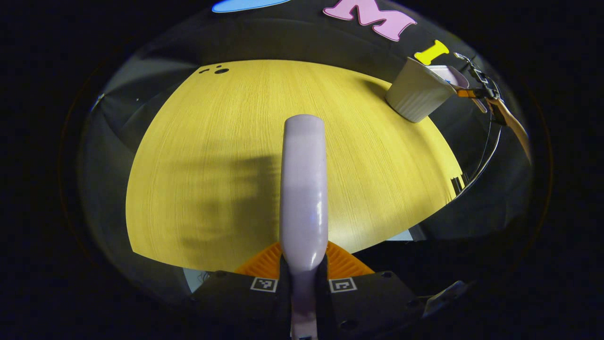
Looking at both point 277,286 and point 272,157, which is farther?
point 272,157

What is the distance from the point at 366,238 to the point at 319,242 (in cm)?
17.1

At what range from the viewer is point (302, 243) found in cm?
10.1

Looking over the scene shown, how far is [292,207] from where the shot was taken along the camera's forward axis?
0.363 ft

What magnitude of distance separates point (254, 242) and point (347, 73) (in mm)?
732

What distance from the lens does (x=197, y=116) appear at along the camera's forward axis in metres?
0.267

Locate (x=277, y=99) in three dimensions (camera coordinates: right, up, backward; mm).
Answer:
(-61, 205, -331)

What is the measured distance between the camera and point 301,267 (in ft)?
0.308

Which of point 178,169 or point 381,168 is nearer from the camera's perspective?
point 178,169

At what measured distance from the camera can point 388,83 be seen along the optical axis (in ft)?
1.910

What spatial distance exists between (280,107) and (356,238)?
1.130 ft

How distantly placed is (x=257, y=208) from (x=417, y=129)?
1.967 ft

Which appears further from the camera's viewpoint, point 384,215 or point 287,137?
point 384,215

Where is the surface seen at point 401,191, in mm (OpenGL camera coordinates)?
(220, -49, -280)

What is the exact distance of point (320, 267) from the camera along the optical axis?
9.2 centimetres

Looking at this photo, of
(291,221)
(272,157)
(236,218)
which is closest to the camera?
(291,221)

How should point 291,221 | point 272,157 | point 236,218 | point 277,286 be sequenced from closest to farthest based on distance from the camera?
point 277,286 → point 291,221 → point 236,218 → point 272,157

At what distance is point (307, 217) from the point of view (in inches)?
4.25

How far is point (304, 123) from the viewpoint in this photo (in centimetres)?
13.6

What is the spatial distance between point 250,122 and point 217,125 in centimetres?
7.2

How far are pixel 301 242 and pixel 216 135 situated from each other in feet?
0.883

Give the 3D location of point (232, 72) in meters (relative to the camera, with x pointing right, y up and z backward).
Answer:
(-0.239, 0.390, -0.370)

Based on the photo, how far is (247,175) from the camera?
234 millimetres
